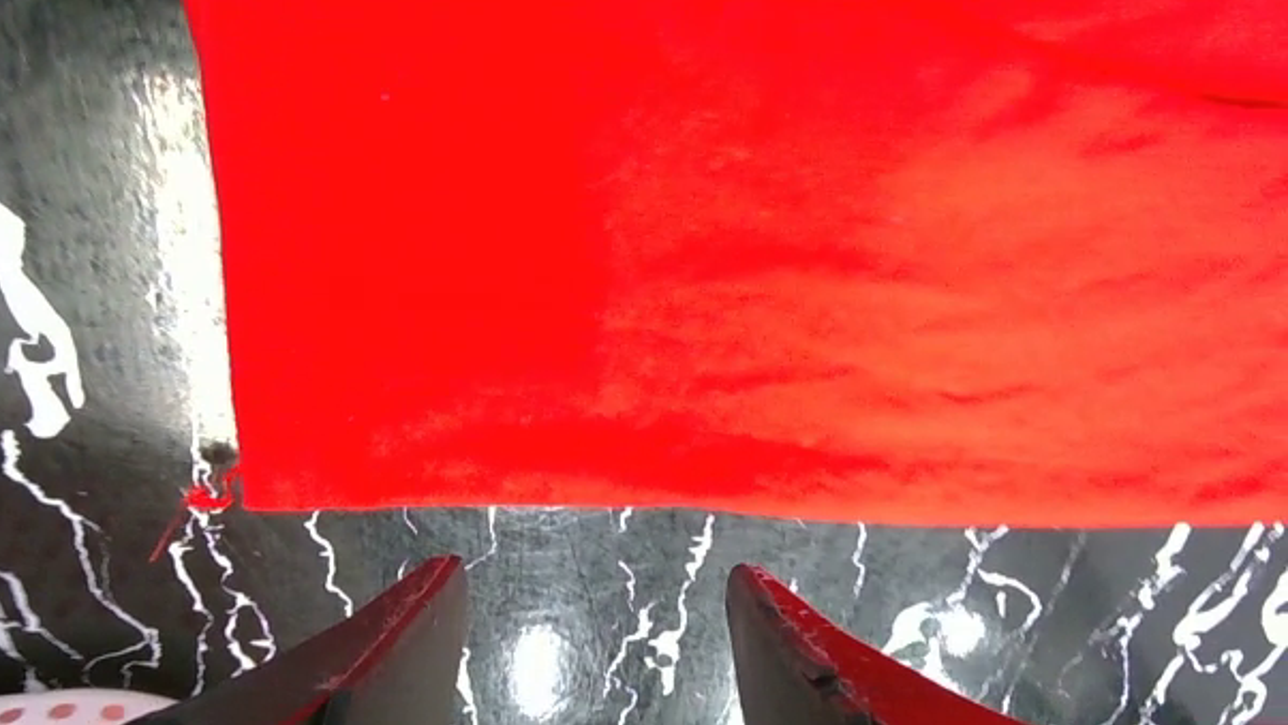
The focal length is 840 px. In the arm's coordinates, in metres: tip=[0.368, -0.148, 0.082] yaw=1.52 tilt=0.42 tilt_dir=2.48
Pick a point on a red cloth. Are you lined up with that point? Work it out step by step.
Red cloth: pixel (891, 234)
Spot straight below the gripper: (531, 416)
Gap right in the picture ~ 0.089 m
Gap up in the picture ~ 0.041 m
Picture right, in the arm's axes = (cos(yaw), sin(yaw)) = (cos(1.52), sin(1.52)) = (0.051, 0.999)
Picture up, in the arm's axes = (-sin(yaw), cos(yaw)) = (-0.999, 0.051)
Move = gap right * picture right + gap up * picture up = 0.089 * (0.051, 0.999) + 0.041 * (-0.999, 0.051) = (-0.036, 0.091) m
Target = tip + move = (0.368, -0.148) + (-0.036, 0.091) = (0.332, -0.057) m
Length of the move = sqrt((-0.036)**2 + 0.091**2) = 0.098 m
Lined up (within 0.02 m)? 0.098 >= 0.02, so no
